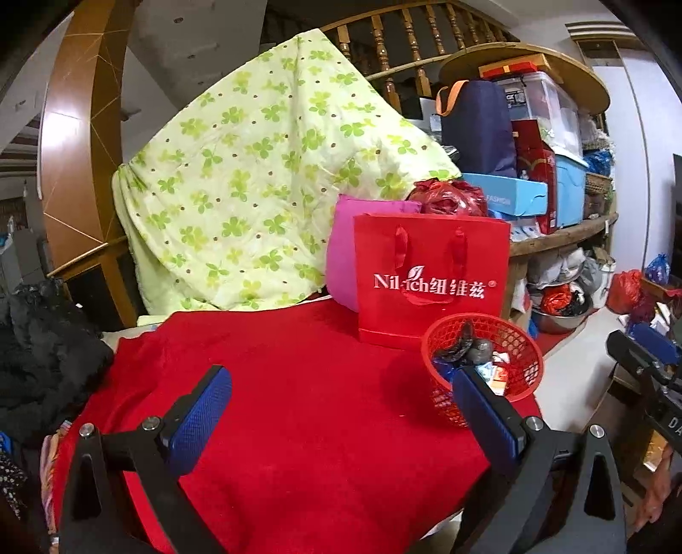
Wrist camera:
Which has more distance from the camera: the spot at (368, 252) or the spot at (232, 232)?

spot at (232, 232)

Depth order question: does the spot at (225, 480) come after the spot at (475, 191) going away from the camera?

Nope

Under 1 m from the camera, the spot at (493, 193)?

Yep

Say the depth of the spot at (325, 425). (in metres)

0.464

